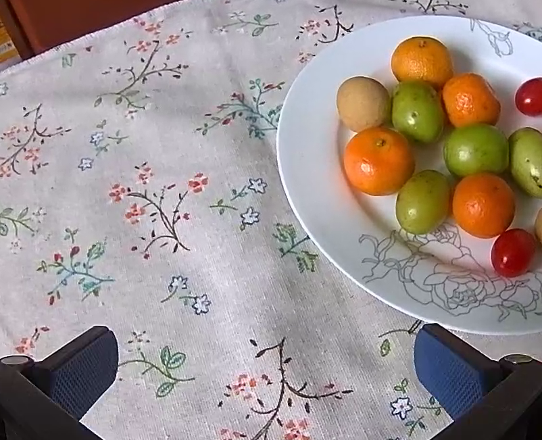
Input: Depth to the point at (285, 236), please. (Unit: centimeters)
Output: 23.6
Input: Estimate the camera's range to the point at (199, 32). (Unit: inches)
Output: 12.2
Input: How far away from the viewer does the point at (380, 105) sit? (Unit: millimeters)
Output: 242
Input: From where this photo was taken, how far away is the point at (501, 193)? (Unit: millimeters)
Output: 206
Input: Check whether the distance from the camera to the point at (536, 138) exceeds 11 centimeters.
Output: yes
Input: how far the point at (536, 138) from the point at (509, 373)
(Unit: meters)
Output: 0.165
